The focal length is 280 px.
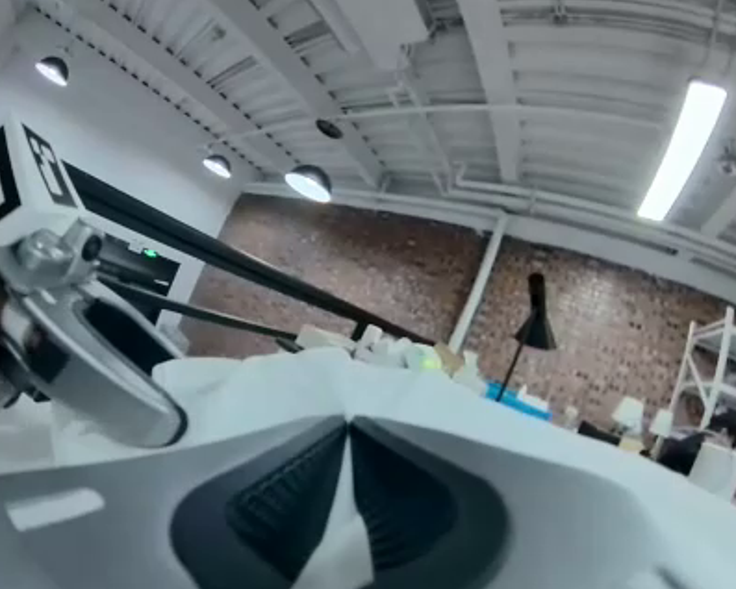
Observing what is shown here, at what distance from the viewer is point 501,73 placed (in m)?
1.557

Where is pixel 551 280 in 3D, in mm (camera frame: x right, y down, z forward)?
(1862, -125, 2574)

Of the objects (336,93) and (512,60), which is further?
(336,93)

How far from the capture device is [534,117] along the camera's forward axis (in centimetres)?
192.8

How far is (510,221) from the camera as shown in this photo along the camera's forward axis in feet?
9.496

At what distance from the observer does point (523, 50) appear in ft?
4.637

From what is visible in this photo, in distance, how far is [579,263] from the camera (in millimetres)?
2469

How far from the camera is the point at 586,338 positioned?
2266 mm

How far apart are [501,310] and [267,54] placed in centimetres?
339.8

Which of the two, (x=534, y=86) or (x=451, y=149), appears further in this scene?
(x=451, y=149)

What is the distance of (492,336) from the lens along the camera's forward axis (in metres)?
2.719

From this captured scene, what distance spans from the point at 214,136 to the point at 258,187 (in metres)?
1.491

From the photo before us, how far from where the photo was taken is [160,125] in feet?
13.036

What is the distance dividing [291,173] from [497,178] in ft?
7.555

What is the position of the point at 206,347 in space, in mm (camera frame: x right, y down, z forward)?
(-3202, 1087, 5018)

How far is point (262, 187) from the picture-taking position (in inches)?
213.41

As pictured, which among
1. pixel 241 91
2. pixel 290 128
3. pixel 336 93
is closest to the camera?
pixel 336 93

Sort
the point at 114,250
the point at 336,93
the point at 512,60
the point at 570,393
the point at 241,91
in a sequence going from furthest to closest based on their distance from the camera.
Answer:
the point at 114,250 → the point at 241,91 → the point at 336,93 → the point at 570,393 → the point at 512,60

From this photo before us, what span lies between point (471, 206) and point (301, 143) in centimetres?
285.4

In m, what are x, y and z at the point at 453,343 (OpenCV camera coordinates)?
(0.860, 0.496, 2.752)

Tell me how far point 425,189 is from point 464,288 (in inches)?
60.31

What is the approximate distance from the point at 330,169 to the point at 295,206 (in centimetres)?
93.7

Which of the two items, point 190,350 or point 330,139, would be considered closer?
point 330,139
